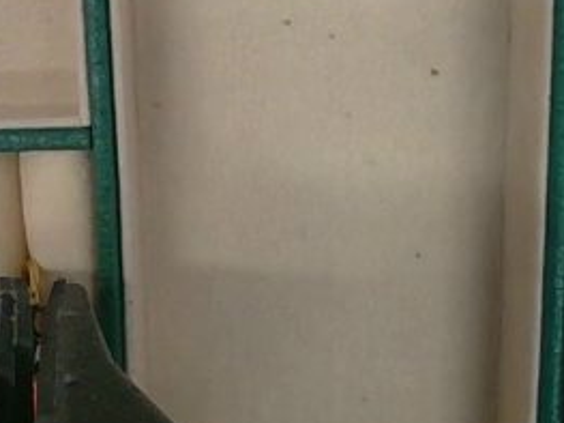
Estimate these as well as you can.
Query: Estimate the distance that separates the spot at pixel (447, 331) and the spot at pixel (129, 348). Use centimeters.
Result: 5.2 centimeters.
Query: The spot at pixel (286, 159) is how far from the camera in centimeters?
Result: 15.7 centimeters.
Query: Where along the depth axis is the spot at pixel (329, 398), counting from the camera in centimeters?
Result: 16.5 centimeters.
